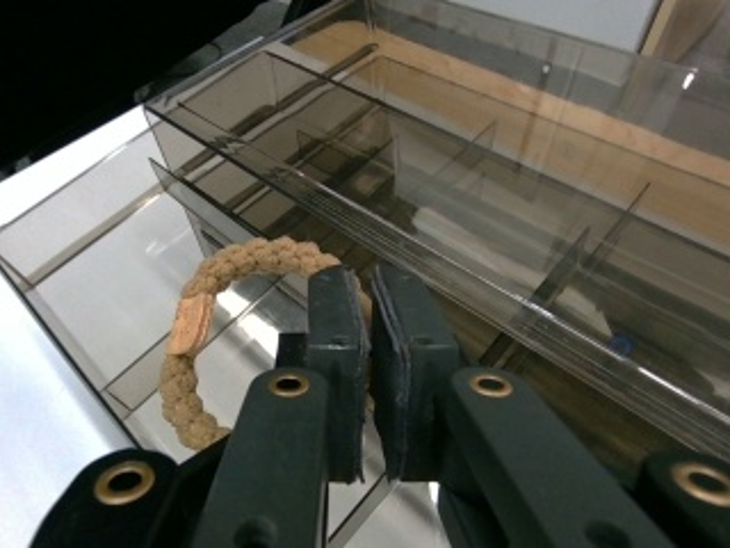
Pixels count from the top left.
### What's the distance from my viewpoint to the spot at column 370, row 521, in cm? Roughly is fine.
The spot at column 370, row 521 sits about 19 cm away.

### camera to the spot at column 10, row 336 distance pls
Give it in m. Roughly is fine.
It's 0.24 m away.

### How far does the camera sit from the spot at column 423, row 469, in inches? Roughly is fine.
It's 3 in away.

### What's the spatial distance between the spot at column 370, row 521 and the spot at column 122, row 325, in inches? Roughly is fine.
I'd say 6 in.

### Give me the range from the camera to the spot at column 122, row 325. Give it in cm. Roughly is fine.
It's 25 cm away.

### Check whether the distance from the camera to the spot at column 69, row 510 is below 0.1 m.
Yep

